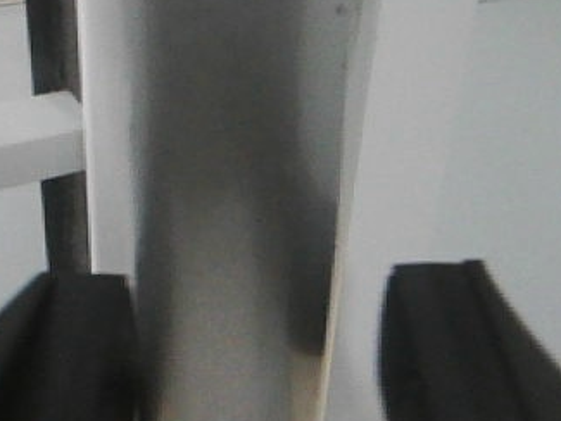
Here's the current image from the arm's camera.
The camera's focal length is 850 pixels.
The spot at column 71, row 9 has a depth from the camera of 21.8 cm.
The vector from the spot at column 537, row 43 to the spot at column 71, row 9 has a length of 216.3 cm.
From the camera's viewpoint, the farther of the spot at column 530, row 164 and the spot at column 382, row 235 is the spot at column 530, row 164.
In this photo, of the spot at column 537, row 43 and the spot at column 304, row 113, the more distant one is the spot at column 537, row 43.
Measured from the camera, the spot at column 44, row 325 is 9.8 cm away.
